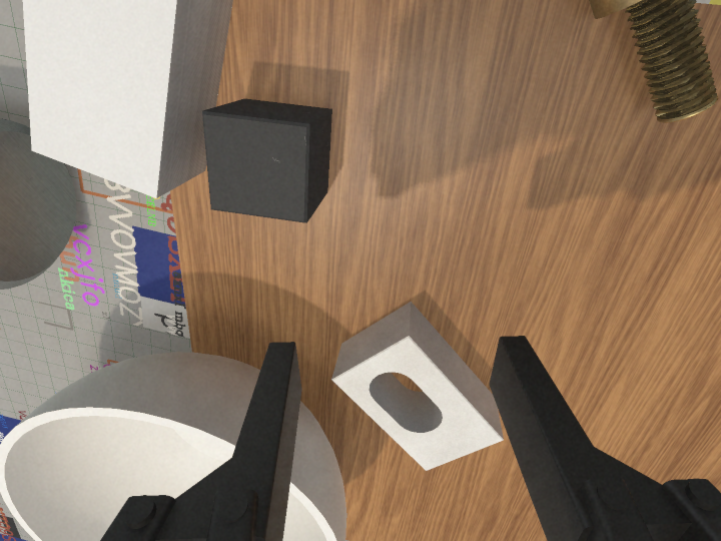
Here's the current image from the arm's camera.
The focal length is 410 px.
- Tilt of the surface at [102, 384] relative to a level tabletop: 84°
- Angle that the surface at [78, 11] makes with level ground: 0°
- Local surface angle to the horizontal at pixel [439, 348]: 90°
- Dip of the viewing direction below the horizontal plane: 60°
